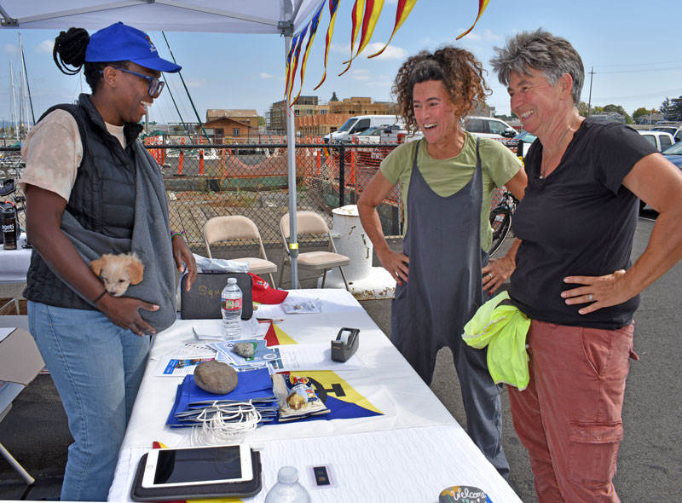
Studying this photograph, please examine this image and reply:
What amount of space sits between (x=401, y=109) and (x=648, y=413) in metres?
2.46

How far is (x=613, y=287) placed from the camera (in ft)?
4.68

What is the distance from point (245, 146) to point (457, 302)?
17.4ft

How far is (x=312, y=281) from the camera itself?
20.1ft

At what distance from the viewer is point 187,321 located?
238 cm

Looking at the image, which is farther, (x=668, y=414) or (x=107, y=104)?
(x=668, y=414)

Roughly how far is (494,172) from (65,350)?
176 cm

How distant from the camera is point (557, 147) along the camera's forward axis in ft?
5.28

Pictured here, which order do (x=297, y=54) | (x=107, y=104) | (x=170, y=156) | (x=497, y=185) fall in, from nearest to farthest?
(x=107, y=104), (x=497, y=185), (x=297, y=54), (x=170, y=156)

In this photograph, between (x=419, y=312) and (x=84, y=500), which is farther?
(x=419, y=312)

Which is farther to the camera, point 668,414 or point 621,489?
point 668,414

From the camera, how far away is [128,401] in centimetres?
189

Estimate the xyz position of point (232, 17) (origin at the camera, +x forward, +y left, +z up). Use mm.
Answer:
(3631, 775, 1668)

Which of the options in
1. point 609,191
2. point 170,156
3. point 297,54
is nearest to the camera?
point 609,191

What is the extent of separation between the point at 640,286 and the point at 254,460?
1129mm

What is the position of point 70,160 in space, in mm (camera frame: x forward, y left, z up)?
(1518, 806, 270)

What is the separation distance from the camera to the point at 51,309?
5.25 ft

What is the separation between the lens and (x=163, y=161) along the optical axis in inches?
394

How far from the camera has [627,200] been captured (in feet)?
4.68

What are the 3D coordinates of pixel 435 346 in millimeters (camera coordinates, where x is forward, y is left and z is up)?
(2293, -424, -428)

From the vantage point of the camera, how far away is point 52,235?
150 centimetres

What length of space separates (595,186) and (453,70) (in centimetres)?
92

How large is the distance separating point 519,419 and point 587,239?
731mm
